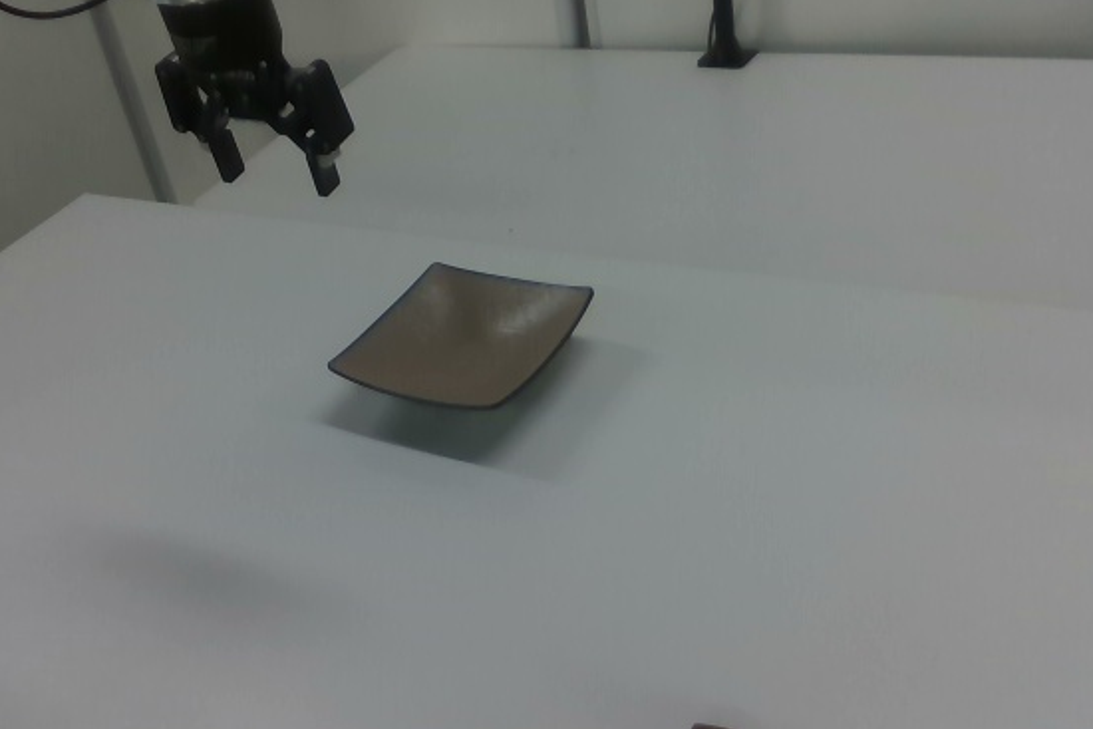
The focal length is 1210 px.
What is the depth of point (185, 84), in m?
0.89
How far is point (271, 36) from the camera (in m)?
0.83
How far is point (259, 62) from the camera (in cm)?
82.9
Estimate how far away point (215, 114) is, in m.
0.88
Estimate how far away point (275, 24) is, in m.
0.83
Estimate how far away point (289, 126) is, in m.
0.86
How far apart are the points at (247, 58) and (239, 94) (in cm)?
3.6
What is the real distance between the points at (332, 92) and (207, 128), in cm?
11.7
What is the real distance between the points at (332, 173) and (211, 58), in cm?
12.3
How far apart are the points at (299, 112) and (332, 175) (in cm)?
5.3
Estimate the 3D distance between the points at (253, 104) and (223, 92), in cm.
2.8
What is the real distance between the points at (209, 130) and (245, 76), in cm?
7.3
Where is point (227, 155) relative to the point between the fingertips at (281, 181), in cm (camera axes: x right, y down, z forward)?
-4.3, -2.1, 0.7
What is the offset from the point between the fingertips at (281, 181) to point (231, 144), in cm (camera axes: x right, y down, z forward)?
-4.0, -3.0, 0.9
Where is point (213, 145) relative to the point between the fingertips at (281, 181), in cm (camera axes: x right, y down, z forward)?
-5.0, -2.6, -0.7
